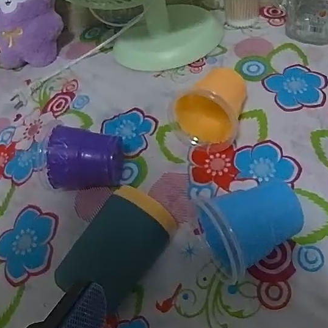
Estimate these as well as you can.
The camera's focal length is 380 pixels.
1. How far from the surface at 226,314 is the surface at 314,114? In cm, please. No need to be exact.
Around 26 cm.
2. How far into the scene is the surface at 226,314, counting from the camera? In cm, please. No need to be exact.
30 cm from the camera.
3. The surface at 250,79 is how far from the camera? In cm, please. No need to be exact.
Depth: 49 cm.
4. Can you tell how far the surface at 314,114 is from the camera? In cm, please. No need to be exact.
42 cm, roughly.
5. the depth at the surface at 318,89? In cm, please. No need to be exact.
Its depth is about 45 cm.
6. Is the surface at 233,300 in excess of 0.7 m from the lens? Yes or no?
no
